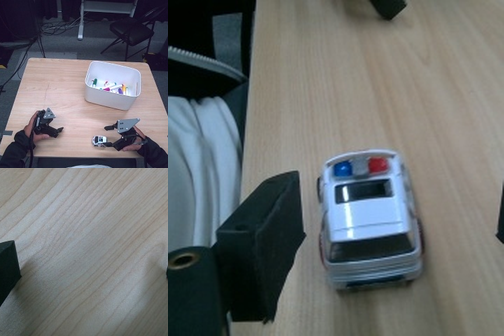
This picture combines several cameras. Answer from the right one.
Measured along its longest side, the toy car at (370, 221) is about 5.2 cm.
The toy car at (370, 221) is roughly 3.6 cm across.
